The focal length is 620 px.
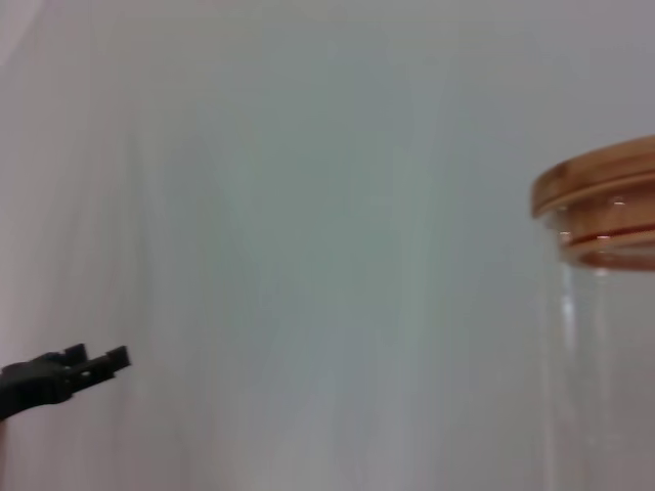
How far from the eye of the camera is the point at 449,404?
32.9 cm

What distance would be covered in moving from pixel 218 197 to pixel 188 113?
81mm

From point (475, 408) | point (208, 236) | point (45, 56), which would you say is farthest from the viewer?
point (45, 56)

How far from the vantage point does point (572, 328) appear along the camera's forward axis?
32.1 cm

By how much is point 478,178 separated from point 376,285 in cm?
8.4

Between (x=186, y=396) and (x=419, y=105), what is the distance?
0.257 meters

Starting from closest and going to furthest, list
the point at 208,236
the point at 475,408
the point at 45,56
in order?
the point at 475,408 < the point at 208,236 < the point at 45,56

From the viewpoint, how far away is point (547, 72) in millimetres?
348

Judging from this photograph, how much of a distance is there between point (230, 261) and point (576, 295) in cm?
22.6

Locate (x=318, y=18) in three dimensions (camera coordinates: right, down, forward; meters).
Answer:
(-0.011, -0.154, 0.418)

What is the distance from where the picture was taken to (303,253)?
1.285ft

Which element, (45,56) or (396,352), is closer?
(396,352)

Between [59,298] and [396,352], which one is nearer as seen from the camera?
[396,352]

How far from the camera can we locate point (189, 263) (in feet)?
1.508

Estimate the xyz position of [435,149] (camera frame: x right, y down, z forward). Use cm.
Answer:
(5.8, -5.6, 35.6)

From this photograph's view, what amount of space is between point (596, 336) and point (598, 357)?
11 millimetres

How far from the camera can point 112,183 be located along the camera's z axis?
1.725 ft

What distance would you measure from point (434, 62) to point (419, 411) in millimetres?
203

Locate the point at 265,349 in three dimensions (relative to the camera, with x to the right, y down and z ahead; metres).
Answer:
(-0.045, 0.066, 0.401)

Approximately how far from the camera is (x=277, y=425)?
0.387 metres

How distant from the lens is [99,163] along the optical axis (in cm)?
54.0

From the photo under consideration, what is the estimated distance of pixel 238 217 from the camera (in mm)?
432

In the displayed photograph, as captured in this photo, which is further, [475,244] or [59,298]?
[59,298]
